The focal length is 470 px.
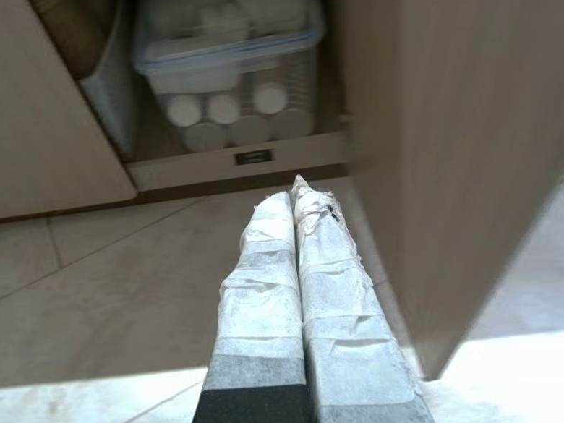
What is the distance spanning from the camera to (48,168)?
2.644 ft

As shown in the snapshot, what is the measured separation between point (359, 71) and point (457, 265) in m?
0.31

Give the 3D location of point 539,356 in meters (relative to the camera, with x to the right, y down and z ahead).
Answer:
(0.381, 0.217, 0.695)

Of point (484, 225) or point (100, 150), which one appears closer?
point (484, 225)

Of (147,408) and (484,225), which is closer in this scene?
(484,225)

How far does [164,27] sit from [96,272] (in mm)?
472

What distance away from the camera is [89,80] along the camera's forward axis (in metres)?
0.75

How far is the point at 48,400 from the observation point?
72.8cm

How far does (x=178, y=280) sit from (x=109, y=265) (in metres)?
0.15

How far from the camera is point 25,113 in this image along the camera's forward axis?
2.309 ft

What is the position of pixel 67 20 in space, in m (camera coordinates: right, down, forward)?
(-0.350, -0.311, 0.737)

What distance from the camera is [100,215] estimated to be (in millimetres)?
948

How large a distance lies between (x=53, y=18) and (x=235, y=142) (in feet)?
1.19

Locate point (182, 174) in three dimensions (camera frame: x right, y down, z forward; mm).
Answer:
(-196, -71, 892)

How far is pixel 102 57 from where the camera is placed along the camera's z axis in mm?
788

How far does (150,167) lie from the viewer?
34.38 inches

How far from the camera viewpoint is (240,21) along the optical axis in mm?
791

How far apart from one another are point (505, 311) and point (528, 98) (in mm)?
548

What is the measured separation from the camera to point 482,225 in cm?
37.9

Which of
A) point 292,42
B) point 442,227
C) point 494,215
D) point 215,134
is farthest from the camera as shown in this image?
point 215,134

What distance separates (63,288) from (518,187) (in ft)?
2.65

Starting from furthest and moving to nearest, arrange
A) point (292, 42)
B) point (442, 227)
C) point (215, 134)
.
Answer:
point (215, 134), point (292, 42), point (442, 227)
